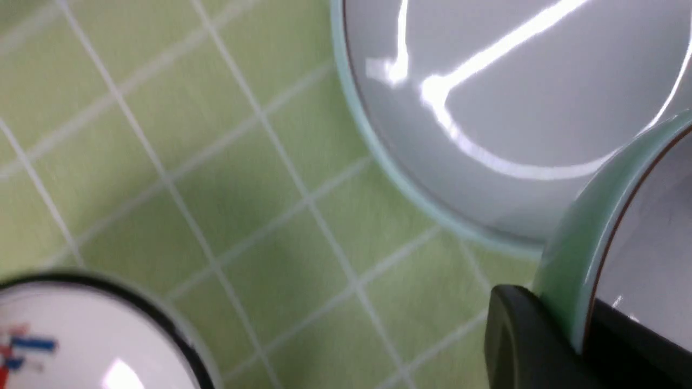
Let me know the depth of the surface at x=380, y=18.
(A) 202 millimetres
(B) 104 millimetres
(A) 202 millimetres
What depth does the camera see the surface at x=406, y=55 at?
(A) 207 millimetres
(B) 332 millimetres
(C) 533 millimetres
(A) 207 millimetres
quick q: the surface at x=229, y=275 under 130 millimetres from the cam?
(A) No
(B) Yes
(A) No
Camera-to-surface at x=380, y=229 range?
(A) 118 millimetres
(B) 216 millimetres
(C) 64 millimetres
(B) 216 millimetres
